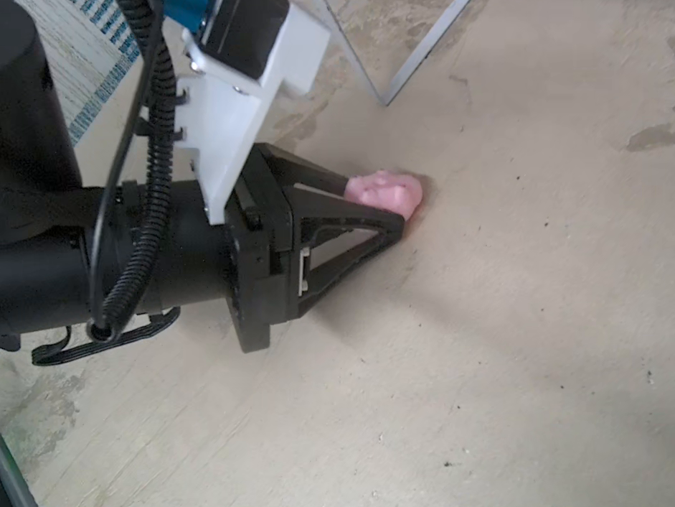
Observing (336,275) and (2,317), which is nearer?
(2,317)

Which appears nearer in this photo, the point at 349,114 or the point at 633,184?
the point at 633,184

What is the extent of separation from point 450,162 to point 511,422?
155 mm

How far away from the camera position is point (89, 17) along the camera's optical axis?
0.651 meters

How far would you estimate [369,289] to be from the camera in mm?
291

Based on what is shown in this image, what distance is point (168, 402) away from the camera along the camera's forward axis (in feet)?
1.100

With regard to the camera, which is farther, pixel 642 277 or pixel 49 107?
pixel 642 277

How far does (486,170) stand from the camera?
0.287 meters

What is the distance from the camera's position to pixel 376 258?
0.299 metres

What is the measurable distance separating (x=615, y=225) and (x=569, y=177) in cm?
3.8

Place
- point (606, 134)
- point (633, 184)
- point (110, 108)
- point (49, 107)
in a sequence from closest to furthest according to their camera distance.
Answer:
point (49, 107)
point (633, 184)
point (606, 134)
point (110, 108)

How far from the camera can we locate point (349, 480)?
0.241 metres

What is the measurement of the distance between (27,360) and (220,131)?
360mm

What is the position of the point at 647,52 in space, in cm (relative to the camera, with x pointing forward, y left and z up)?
(26.7, -17.3, 10.3)

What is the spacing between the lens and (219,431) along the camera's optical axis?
0.300 metres

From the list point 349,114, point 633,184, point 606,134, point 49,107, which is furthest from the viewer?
point 349,114

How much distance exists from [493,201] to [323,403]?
145 mm

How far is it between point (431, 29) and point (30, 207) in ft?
0.962

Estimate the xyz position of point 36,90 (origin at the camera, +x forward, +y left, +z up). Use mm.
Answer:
(175, 97, 48)

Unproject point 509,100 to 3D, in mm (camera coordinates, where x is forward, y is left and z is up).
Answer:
(302, -108, 87)

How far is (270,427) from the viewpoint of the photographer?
0.281 m

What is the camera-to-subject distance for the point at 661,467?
0.175 metres

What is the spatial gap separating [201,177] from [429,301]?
0.131 metres
